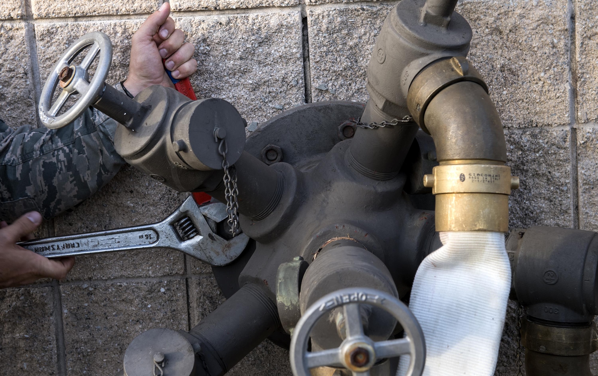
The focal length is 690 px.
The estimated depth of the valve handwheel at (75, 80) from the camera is 30.7 in.
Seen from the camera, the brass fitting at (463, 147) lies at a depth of 29.2 in.
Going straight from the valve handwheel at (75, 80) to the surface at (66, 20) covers 13.3 in.
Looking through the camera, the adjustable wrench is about 40.5 in away.
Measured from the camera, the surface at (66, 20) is 42.0 in away.
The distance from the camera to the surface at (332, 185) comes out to 36.1 in.
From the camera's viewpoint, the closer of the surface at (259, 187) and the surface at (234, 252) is the surface at (259, 187).
